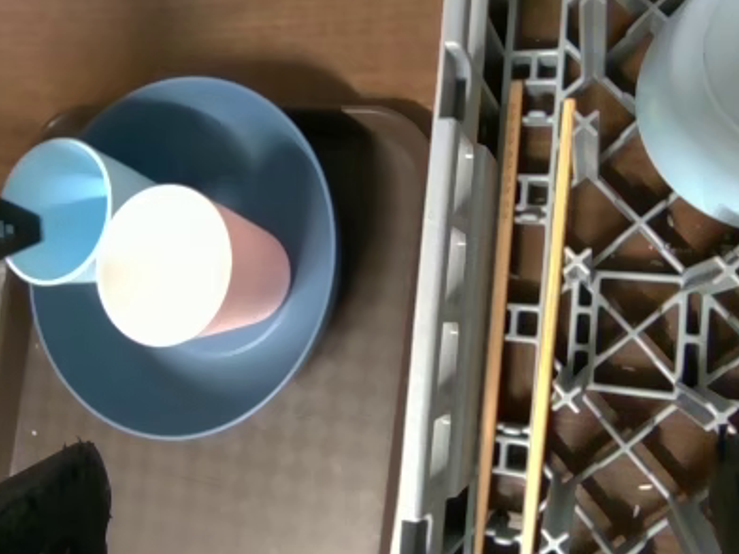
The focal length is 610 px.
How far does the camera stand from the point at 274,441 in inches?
14.39

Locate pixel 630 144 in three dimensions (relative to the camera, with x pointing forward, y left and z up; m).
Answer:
(0.303, -0.132, 0.067)

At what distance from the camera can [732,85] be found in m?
0.211

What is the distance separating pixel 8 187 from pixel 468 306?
25.7 cm

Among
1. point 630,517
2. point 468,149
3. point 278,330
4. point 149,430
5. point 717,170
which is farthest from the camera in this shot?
point 278,330

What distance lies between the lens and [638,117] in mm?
264

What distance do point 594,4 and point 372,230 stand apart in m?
0.167

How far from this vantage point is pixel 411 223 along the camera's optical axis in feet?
1.135

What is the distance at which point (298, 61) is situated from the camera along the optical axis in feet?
1.268

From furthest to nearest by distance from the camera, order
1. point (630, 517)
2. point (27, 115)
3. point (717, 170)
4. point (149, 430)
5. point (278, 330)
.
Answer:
point (27, 115) → point (278, 330) → point (149, 430) → point (630, 517) → point (717, 170)

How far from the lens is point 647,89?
0.814ft

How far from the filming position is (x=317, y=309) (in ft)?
1.142

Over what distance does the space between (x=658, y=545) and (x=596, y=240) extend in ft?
0.490

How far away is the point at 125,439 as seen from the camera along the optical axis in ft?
1.323

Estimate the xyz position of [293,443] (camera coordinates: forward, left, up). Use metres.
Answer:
(0.361, 0.044, -0.097)

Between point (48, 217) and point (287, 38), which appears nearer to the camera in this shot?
point (48, 217)

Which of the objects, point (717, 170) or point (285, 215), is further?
point (285, 215)

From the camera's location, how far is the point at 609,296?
299 millimetres

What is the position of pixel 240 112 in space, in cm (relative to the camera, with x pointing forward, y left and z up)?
(35.8, 7.5, 9.6)

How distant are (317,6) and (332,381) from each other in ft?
0.765

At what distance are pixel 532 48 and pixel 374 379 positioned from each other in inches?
7.96

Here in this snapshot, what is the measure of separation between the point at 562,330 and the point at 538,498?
0.270 feet

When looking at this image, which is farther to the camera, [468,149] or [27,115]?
[27,115]
